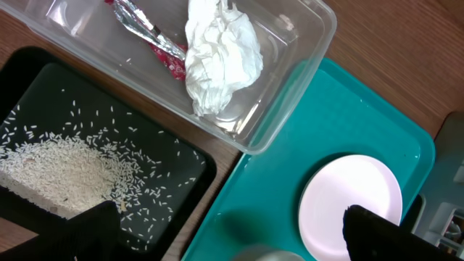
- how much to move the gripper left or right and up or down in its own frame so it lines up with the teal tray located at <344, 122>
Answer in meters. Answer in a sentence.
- To center the teal tray located at <344, 122> on the tool axis, the gripper moves 0.182m to the right and 0.084m down.
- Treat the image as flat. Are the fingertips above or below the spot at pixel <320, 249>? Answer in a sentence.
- The fingertips appear above the spot at pixel <320, 249> in the image.
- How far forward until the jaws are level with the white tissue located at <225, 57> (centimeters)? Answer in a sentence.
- The forward distance from the fingertips along the gripper's axis to the white tissue located at <225, 57> is 23.4cm.
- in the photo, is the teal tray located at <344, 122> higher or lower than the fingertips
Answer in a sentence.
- In the photo, the teal tray located at <344, 122> appears higher than the fingertips.
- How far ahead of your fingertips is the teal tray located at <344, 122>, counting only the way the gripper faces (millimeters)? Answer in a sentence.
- To be level with the teal tray located at <344, 122>, the gripper must still advance 282mm.
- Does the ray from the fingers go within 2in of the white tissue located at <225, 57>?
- Yes.
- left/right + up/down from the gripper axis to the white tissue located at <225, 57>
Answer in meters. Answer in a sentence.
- The alignment correction needed for the white tissue located at <225, 57> in the gripper's frame is 0.010m to the left and 0.026m up.
